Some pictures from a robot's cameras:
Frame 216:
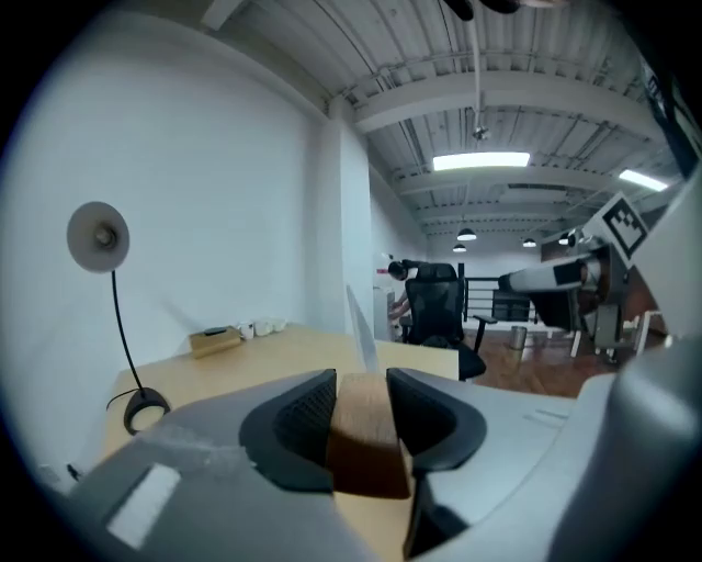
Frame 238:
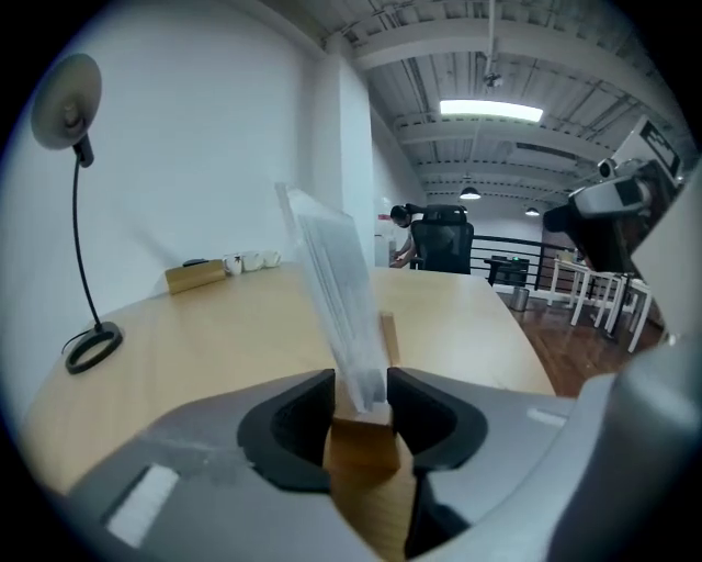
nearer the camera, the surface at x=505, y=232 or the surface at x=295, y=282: surface at x=295, y=282
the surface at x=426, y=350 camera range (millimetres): 181
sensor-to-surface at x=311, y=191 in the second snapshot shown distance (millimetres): 1047
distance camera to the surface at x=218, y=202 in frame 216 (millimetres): 642
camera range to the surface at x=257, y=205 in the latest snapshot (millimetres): 739
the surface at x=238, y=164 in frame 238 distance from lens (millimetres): 595
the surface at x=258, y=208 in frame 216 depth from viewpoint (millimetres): 842
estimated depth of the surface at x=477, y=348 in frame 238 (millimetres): 172
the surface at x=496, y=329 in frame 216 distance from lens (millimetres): 2351
